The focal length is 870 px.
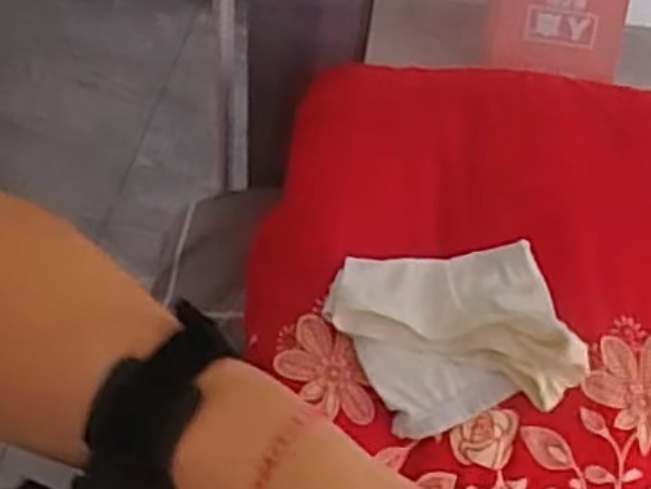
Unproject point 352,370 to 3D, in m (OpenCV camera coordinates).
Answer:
(0.017, 0.078, 0.547)

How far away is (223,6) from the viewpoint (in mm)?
818

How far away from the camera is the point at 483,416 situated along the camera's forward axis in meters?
0.521

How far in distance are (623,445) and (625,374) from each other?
0.143 feet

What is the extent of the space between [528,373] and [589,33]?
5.335 feet

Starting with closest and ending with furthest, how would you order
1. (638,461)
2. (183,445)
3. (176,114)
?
(183,445) → (638,461) → (176,114)

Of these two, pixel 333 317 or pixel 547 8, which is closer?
pixel 333 317

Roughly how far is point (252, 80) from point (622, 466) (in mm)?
559

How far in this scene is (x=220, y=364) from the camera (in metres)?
0.329

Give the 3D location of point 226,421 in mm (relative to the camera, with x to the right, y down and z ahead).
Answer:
(-35, 63, 316)

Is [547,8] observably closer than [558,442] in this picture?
No

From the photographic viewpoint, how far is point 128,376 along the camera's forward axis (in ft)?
1.088

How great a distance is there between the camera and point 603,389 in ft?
1.733

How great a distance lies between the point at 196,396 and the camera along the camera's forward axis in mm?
325

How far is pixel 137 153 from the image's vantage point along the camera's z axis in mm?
1923

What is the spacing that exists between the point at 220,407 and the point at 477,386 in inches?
9.56

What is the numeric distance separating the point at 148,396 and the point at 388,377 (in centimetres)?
23.1

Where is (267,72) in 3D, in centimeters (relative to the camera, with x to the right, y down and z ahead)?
(-5.9, -17.6, 89.8)

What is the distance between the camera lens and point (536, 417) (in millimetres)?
527

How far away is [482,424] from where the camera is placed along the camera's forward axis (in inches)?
20.48

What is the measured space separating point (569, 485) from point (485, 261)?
0.502ft

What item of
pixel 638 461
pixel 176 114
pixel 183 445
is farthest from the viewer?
pixel 176 114

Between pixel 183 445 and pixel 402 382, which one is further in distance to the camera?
pixel 402 382
